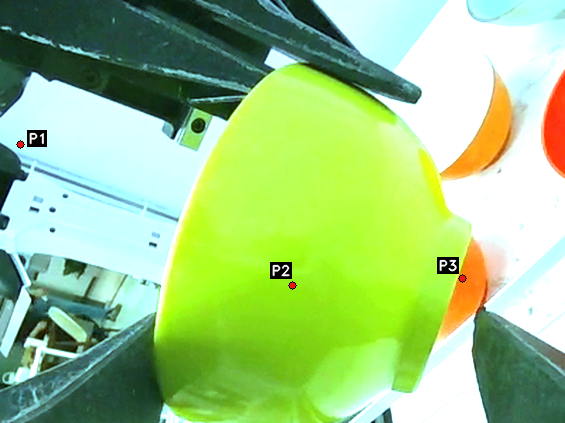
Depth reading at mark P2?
about 120 mm

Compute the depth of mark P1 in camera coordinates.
about 855 mm

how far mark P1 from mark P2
about 839 mm

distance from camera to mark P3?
about 377 mm

